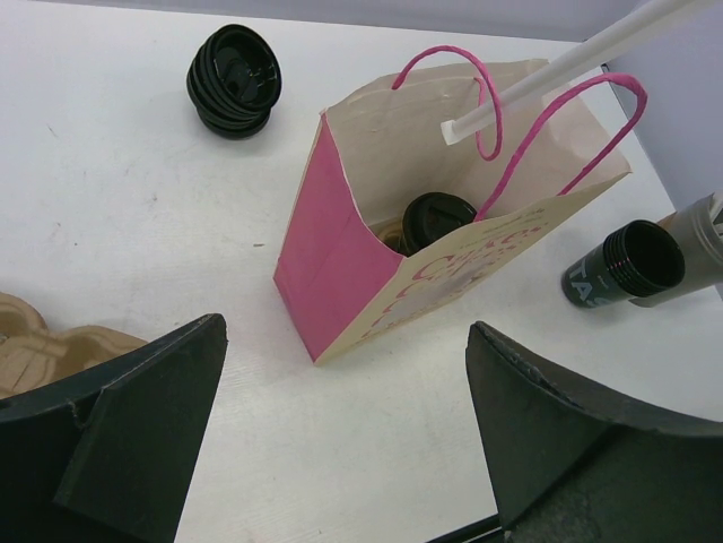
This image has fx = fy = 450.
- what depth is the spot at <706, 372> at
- 641 millimeters.
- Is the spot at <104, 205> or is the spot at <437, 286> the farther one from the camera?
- The spot at <104, 205>.
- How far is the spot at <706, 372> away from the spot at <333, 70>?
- 696 millimeters.
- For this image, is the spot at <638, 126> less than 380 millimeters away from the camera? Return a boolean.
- False
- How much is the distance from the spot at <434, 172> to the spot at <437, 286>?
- 128 millimeters.
